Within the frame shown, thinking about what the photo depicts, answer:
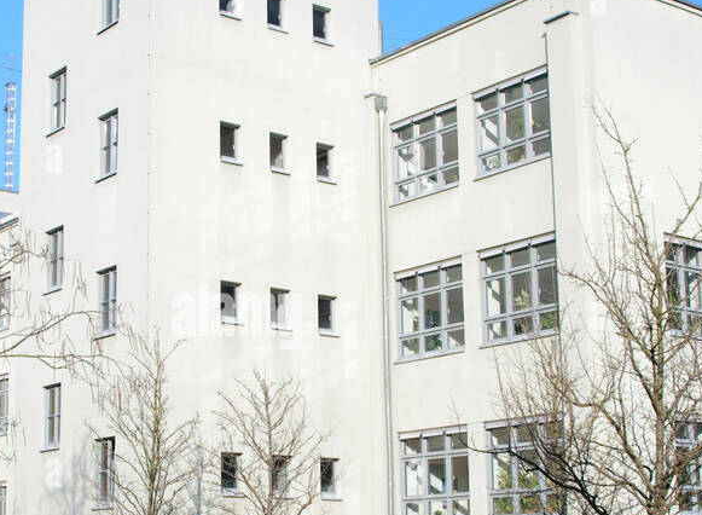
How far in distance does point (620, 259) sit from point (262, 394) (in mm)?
8994

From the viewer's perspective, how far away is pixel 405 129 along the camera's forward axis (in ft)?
103

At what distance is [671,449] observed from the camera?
14556 millimetres

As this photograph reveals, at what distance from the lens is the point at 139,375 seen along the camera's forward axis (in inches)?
1097

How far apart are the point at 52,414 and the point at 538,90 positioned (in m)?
14.4

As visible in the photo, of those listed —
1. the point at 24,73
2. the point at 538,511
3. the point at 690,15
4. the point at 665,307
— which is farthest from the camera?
the point at 24,73

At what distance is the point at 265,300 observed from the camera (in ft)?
97.8

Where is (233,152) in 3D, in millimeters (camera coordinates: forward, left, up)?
(30499, 2851, 2520)

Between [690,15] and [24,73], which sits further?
[24,73]

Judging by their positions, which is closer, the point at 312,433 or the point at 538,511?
the point at 538,511

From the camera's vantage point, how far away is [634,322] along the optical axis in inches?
865

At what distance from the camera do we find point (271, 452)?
90.6 ft

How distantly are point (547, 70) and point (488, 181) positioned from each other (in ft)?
8.86

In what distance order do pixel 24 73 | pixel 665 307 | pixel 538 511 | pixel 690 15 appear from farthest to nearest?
pixel 24 73, pixel 690 15, pixel 538 511, pixel 665 307

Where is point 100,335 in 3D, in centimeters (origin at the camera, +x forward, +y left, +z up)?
(2923, 592, -183)

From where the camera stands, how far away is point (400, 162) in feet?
102

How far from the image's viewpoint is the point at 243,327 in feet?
96.5

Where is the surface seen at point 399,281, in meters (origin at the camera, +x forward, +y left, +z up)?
(30.50, -1.15, -0.58)

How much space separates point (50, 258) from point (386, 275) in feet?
28.6

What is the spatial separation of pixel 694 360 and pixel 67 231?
20.0 m

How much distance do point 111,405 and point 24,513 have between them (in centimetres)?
559

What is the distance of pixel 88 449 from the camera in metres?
29.2
